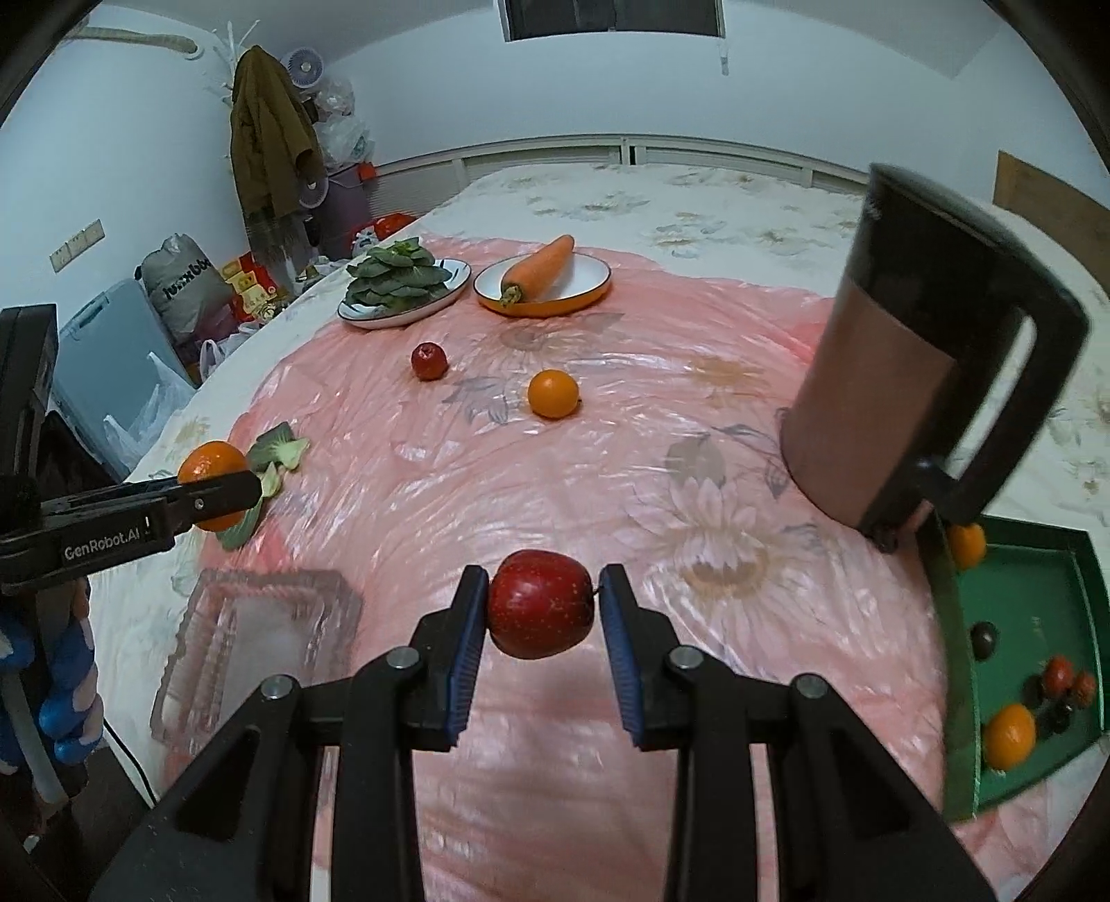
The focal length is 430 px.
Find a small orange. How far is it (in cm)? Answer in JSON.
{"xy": [553, 393], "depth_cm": 33.3}
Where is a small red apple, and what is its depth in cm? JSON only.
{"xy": [429, 361], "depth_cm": 38.3}
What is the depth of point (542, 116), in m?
1.42
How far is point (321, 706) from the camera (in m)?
0.06
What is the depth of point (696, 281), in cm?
47.4
